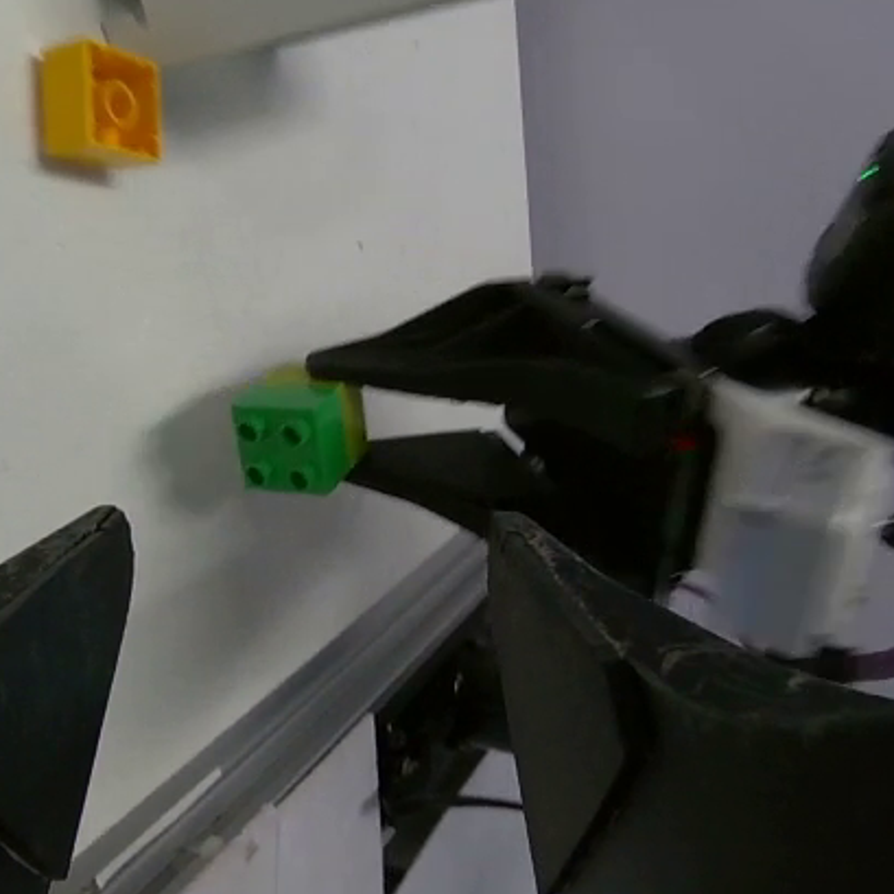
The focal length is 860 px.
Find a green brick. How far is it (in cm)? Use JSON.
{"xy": [293, 429], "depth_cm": 28.2}
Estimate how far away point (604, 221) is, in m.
0.707
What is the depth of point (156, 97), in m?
0.276
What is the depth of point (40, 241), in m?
0.265
